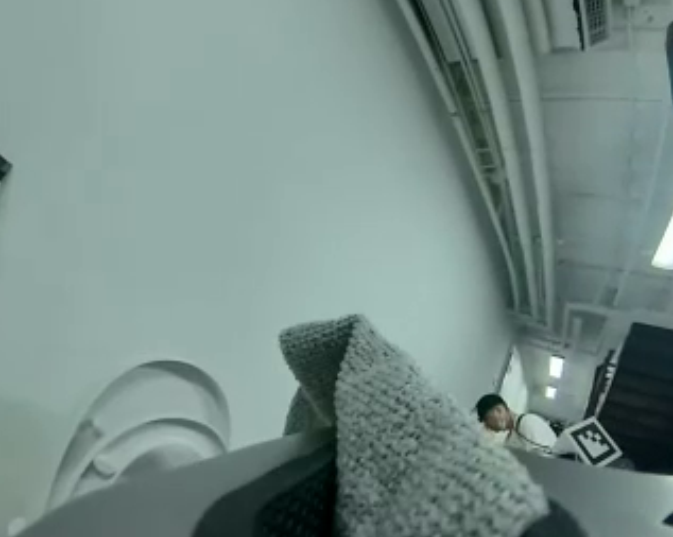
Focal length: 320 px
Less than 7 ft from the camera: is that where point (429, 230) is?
yep
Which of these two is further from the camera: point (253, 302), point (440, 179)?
point (440, 179)
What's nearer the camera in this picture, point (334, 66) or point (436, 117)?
point (334, 66)
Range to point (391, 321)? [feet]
5.2 ft
